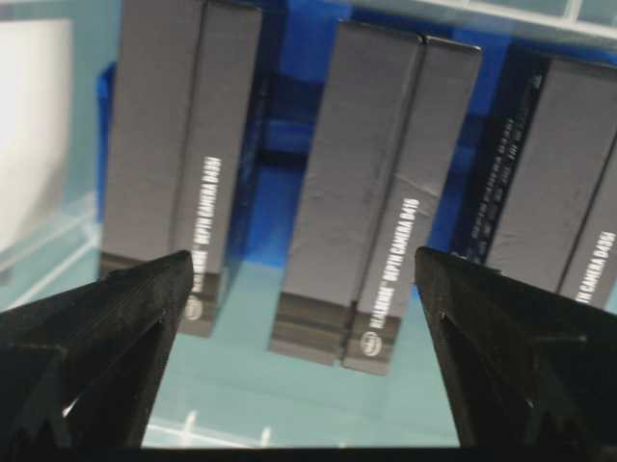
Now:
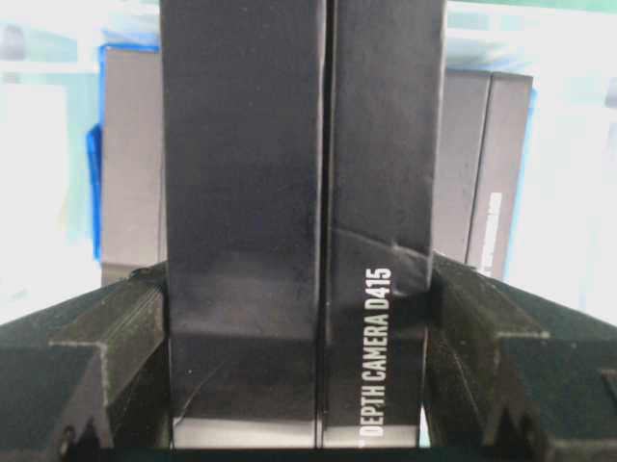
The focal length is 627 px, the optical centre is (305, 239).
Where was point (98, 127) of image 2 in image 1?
[112, 65]
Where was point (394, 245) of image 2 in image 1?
moved
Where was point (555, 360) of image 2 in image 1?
on the gripper
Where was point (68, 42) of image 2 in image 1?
out of view
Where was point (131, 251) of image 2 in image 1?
[137, 243]
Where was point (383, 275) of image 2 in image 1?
moved
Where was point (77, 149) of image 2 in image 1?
[83, 94]
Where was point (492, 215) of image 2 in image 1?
[597, 258]
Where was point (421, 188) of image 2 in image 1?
moved
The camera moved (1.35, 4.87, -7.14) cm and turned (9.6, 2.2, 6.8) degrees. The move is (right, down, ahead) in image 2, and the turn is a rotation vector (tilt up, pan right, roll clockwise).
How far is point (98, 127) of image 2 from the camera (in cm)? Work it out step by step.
Match in image 1: (112, 65)
Lens distortion: small
Corrected for the turn = (112, 65) rotated by (-9.6, -2.2, -6.8) degrees = (78, 197)
Parallax in y = 197 - 127 = 70 px
Pixels from centre = 197 - 239 = -42 px
Depth = (focal length * move down - pixels from centre * move ahead) / parallax = (627 * 4.87 - (-42) * (-7.14)) / 70 = (3053.49 - 299.88) / 70 = 2753.61 / 70 = 39.3 cm
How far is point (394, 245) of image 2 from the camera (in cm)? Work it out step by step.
Match in image 1: it moved, so can't triangulate
Estimated depth ≈ 11.9 cm
